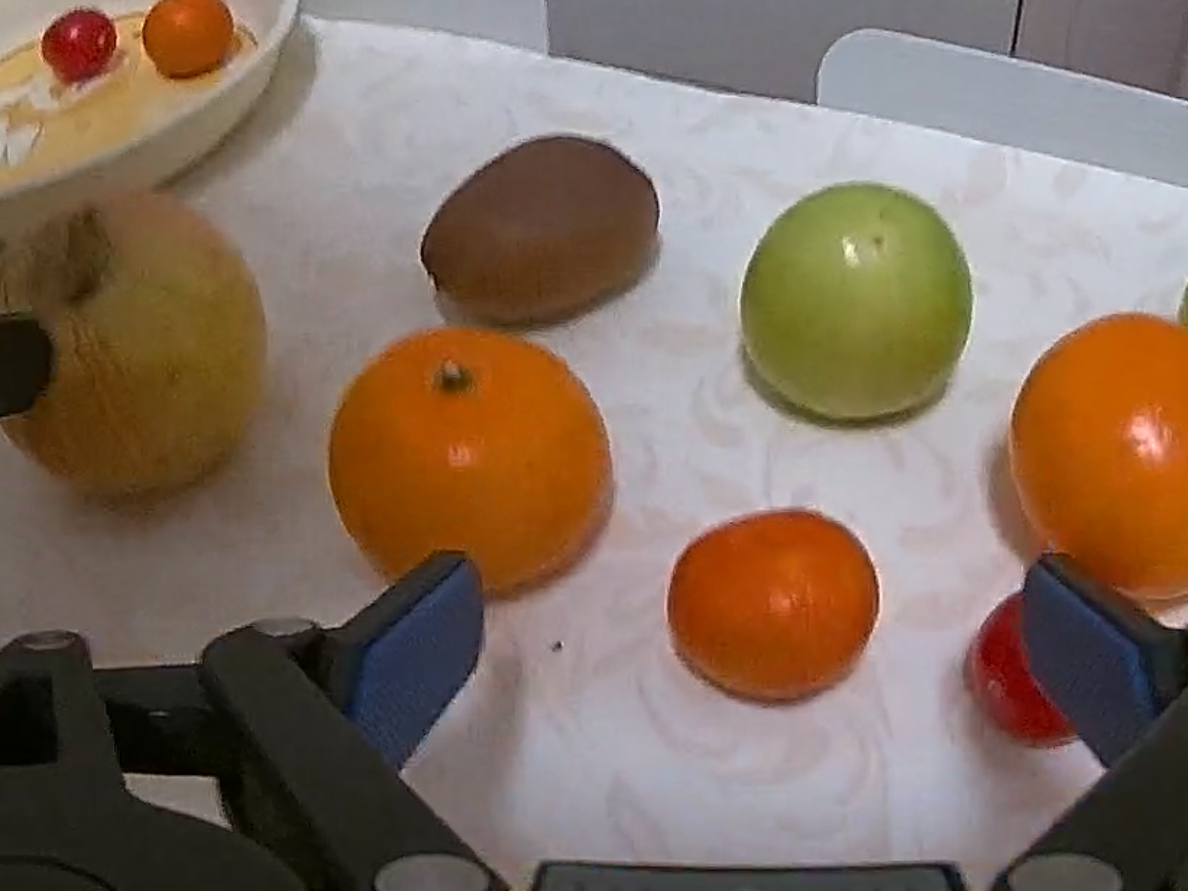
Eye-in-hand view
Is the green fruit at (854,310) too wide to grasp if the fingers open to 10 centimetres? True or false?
False
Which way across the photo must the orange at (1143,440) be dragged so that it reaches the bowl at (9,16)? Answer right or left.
Left
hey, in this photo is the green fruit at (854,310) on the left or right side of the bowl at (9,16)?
Right
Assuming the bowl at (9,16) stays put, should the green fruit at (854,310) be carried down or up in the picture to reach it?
Up
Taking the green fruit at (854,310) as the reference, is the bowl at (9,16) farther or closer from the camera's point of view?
Farther
